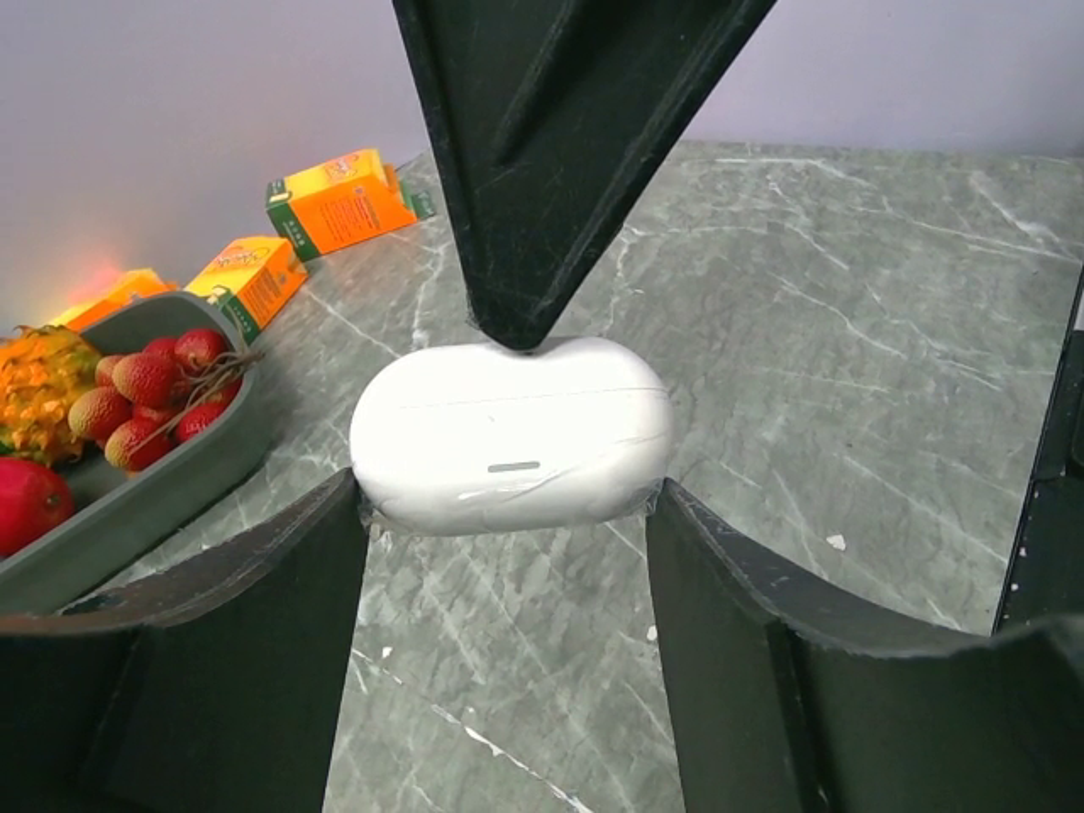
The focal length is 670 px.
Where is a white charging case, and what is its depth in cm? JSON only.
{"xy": [476, 439], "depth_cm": 12.7}
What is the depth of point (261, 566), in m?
0.091
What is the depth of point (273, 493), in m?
0.465
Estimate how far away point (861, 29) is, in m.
0.585
